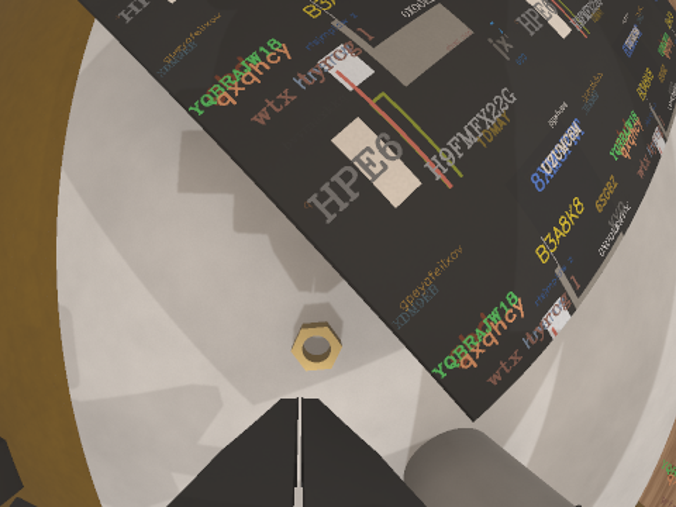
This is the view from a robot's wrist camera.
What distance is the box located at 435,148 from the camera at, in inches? 2.9 inches
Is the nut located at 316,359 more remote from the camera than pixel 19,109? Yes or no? no
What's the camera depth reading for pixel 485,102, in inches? 2.9 inches
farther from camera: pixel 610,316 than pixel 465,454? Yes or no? yes
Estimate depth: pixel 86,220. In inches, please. 5.4 inches
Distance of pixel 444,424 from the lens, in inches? 6.0 inches
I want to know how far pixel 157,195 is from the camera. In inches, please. 5.5 inches
